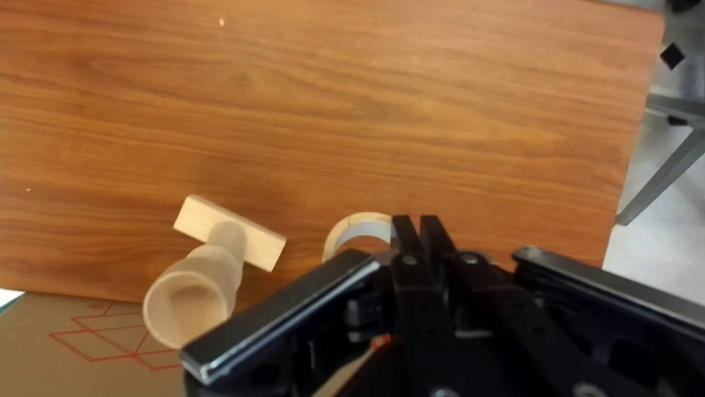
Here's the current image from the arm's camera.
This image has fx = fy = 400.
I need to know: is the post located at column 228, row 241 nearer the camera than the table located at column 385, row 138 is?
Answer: yes
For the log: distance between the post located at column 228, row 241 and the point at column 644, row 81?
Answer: about 0.407 meters
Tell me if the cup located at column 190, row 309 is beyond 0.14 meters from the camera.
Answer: yes
